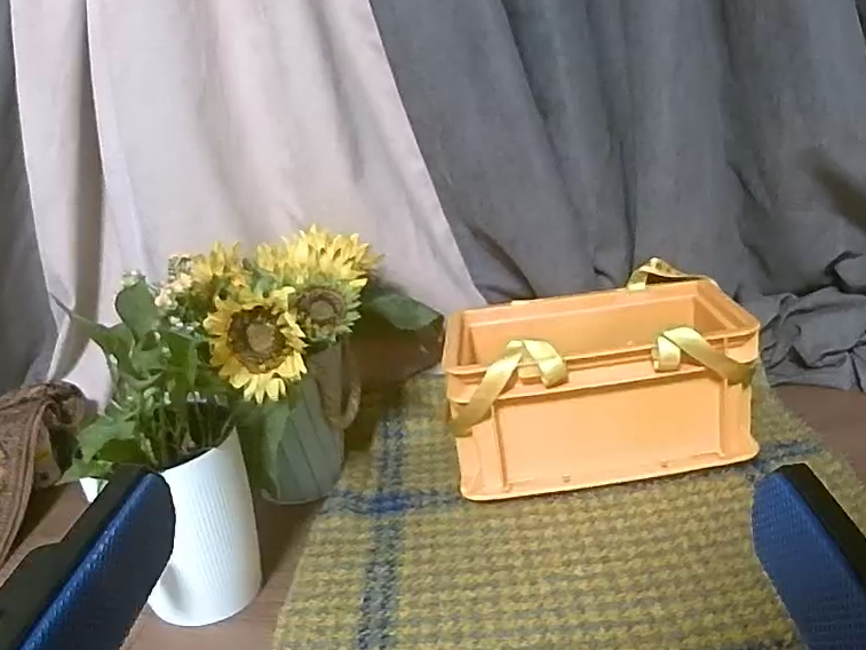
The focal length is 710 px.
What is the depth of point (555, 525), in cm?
58.2
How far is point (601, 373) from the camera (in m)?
0.605
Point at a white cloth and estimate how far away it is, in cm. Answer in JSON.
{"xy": [200, 66], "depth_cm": 72.2}
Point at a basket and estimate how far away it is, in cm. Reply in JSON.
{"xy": [595, 387], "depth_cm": 60.8}
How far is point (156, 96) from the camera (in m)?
0.712
